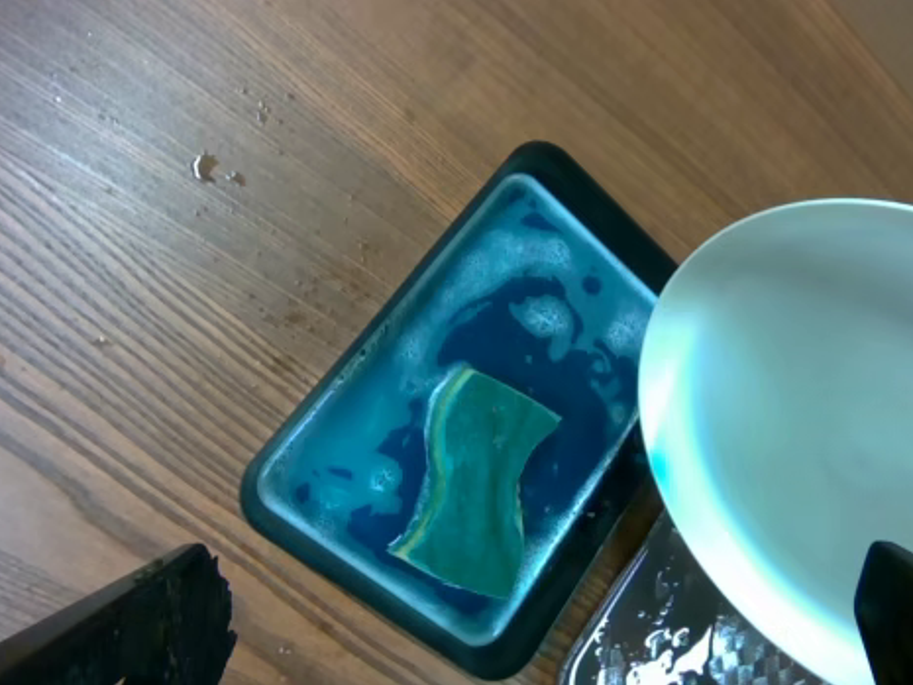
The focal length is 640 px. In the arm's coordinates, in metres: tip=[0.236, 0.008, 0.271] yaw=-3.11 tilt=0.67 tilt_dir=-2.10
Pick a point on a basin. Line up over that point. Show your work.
Basin: at (334, 440)
Spot straight below the gripper: (340, 457)
Error right in the picture: about -0.003 m
Error up in the picture: about 0.010 m
Picture right, in the arm's axes = (cos(yaw), sin(yaw)) = (cos(-3.11), sin(-3.11)) = (-1.000, -0.032)
Picture up, in the arm's axes = (-sin(yaw), cos(yaw)) = (0.032, -1.000)
Move = error right * picture right + error up * picture up = -0.003 * (-1.000, -0.032) + 0.010 * (0.032, -1.000) = (0.003, -0.010) m
Target = tip + move = (0.236, 0.008) + (0.003, -0.010) = (0.239, -0.002) m
Distance to move = sqrt(0.003^2 + (-0.010)^2) = 0.010 m
Lined up before the move (within 0.02 m)? 0.010 < 0.02, so yes
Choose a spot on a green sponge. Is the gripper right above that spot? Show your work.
Green sponge: at (478, 485)
Spot straight below the gripper: (340, 457)
Error right in the picture: about 0.079 m
Error up in the picture: about -0.018 m
Picture right, in the arm's axes = (cos(yaw), sin(yaw)) = (cos(-3.11), sin(-3.11)) = (-1.000, -0.032)
Picture up, in the arm's axes = (-sin(yaw), cos(yaw)) = (0.032, -1.000)
Move = error right * picture right + error up * picture up = 0.079 * (-1.000, -0.032) + (-0.018) * (0.032, -1.000) = (-0.080, 0.015) m
Target = tip + move = (0.236, 0.008) + (-0.080, 0.015) = (0.156, 0.023) m
Distance to move = sqrt((-0.080)^2 + 0.015^2) = 0.081 m
Lined up (within 0.02 m)? 0.081 >= 0.02, so no
